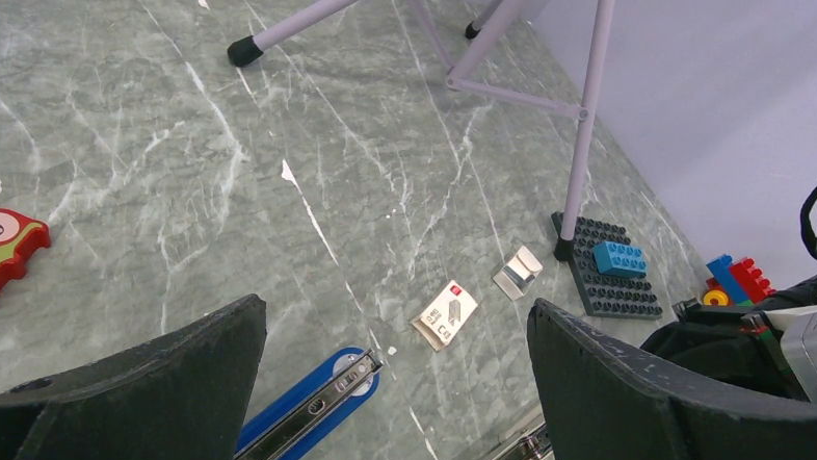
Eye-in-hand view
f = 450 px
Q: how far do the fingers have to go forward to get to the owl toy at (x=11, y=234)
Measure in inches. A rough figure will do. Digits only.
A: 3
Q: The gripper needs to line up with the owl toy at (x=11, y=234); what side-to-side move does that take in inches? A rough figure will do. Digits only. Count right as positive.
A: -8
